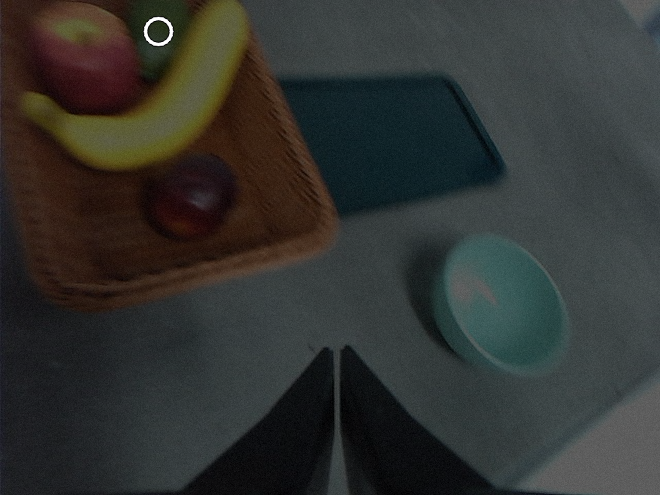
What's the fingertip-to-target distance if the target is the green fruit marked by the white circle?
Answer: 13.7 inches
